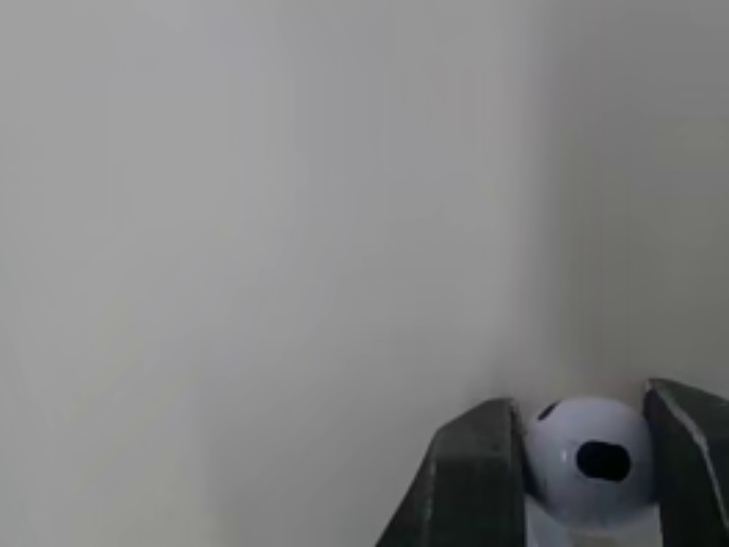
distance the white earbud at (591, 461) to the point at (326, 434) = 33mm
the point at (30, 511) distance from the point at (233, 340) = 36mm
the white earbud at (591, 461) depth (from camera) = 89mm
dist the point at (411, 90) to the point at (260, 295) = 29mm
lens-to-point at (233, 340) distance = 106mm
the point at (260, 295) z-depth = 105mm
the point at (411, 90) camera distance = 98mm
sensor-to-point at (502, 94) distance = 97mm
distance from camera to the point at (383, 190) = 100mm
